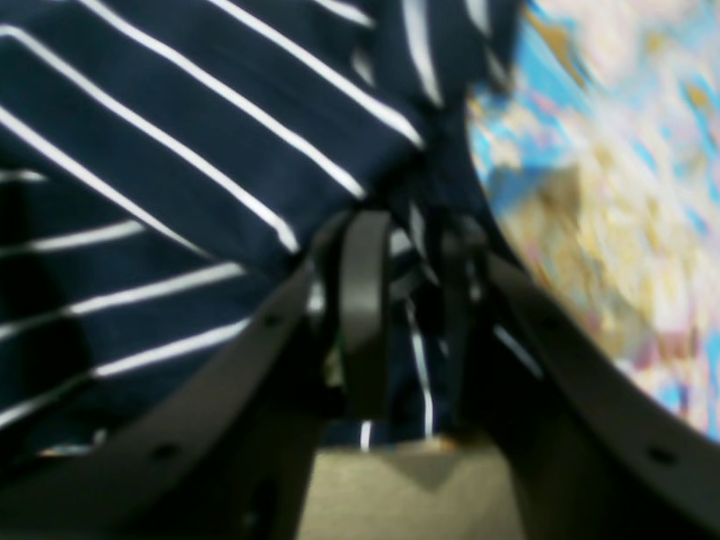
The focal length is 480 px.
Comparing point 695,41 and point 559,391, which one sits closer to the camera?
point 559,391

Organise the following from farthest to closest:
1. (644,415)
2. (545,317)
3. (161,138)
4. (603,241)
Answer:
1. (603,241)
2. (161,138)
3. (545,317)
4. (644,415)

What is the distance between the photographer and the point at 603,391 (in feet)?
0.210

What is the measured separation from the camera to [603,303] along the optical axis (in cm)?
21.9

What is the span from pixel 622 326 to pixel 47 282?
0.782 feet

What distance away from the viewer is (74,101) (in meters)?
0.179

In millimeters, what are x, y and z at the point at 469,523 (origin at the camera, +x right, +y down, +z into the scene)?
(50, 115, 214)

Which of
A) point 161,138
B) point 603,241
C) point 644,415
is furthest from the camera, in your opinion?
point 603,241

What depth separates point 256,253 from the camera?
172 mm

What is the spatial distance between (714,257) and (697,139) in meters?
0.057

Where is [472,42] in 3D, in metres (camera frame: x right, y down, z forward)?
(0.050, -0.100, 0.210)

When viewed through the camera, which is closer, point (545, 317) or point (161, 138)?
point (545, 317)

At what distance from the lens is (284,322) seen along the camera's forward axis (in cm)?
8.6

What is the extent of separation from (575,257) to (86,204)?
20.2 cm

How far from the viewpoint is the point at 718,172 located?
0.710ft

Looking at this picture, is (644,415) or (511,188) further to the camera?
(511,188)

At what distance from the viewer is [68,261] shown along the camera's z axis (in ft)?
0.599

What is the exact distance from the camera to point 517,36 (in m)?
0.217

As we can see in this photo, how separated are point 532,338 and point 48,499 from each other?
66mm

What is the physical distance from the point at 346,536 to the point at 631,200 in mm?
202

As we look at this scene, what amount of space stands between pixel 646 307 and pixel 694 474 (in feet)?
0.645

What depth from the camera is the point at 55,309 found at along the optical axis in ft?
0.599

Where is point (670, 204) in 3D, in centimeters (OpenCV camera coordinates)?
(14.8, -3.2, 21.7)
